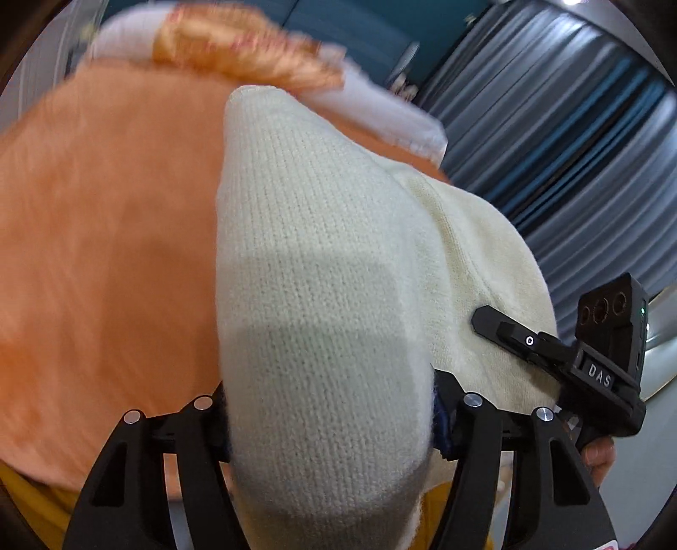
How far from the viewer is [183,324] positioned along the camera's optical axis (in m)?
0.232

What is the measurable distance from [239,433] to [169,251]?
0.888 feet

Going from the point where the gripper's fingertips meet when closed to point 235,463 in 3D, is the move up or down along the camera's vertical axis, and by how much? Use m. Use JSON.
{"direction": "down", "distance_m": 0.025}

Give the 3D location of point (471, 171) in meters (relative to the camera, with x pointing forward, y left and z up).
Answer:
(1.368, -0.806, 0.697)

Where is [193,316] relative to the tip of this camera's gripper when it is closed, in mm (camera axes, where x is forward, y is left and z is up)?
(112, 154, 1)

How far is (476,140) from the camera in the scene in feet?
4.296

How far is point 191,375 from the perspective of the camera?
20.9cm

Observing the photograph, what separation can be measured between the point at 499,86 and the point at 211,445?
1959 mm

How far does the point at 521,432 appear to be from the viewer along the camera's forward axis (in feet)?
0.212

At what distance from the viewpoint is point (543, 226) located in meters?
1.030

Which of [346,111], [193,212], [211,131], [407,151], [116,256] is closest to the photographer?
[116,256]

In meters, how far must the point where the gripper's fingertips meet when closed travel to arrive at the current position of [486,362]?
0.116

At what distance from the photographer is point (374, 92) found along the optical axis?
0.856 metres

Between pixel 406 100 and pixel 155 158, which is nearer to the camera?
pixel 155 158

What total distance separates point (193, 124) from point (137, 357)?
0.484 metres

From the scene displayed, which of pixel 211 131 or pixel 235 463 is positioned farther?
pixel 211 131

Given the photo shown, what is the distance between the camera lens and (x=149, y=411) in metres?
0.167

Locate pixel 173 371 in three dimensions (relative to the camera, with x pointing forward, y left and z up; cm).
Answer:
(20.1, 15.8, -8.2)

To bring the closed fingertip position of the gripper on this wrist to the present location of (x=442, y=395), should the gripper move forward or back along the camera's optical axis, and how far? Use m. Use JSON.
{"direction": "back", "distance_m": 0.041}

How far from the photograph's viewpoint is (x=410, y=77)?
1.553 m

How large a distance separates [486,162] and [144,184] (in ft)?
5.350

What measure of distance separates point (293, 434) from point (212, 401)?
0.039m

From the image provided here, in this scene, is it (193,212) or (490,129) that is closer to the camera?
(193,212)

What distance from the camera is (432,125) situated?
3.586 feet

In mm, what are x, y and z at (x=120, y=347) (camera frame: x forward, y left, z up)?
(178, 210, -61)

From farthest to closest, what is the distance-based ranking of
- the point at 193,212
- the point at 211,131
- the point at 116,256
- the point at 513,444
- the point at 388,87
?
the point at 388,87 → the point at 211,131 → the point at 193,212 → the point at 116,256 → the point at 513,444

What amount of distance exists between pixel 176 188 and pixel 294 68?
0.712 meters
